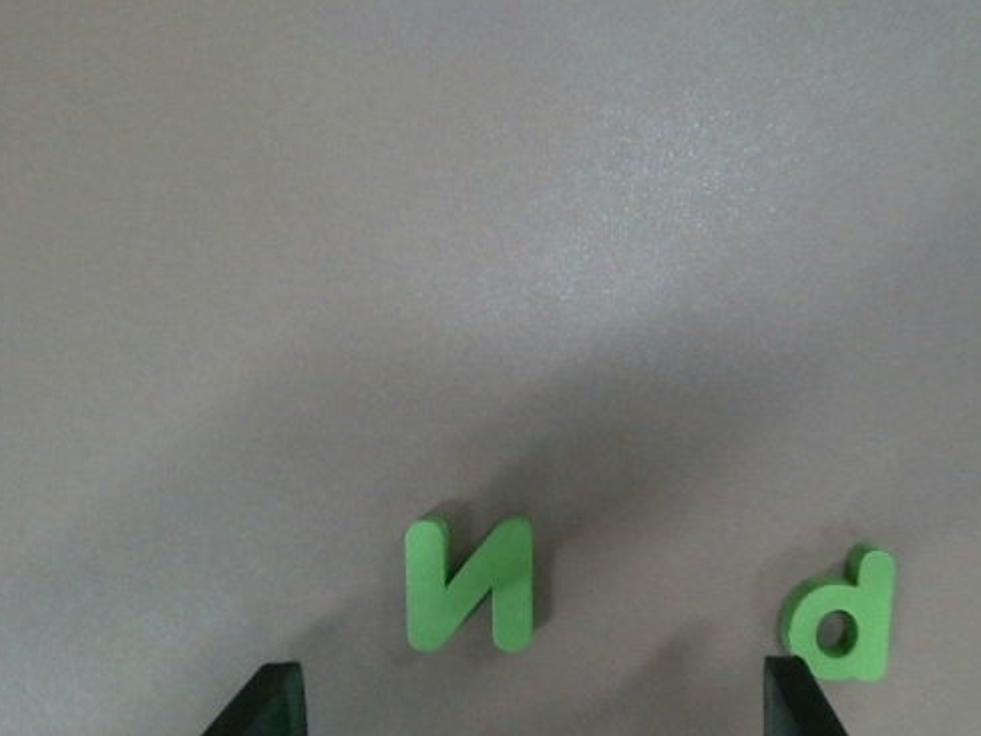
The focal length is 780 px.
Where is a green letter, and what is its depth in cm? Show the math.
Pixel: (499, 570)
Edges: (407, 584), (531, 584)
Apparent size = 531 - 407 = 124 px
Actual size ≈ 2.9 cm
Depth = focal length × actual size / apparent size = 780 × 2.9 / 124 = 18.2 cm
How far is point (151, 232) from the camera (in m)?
0.184
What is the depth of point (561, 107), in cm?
18.4
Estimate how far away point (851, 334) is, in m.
0.188
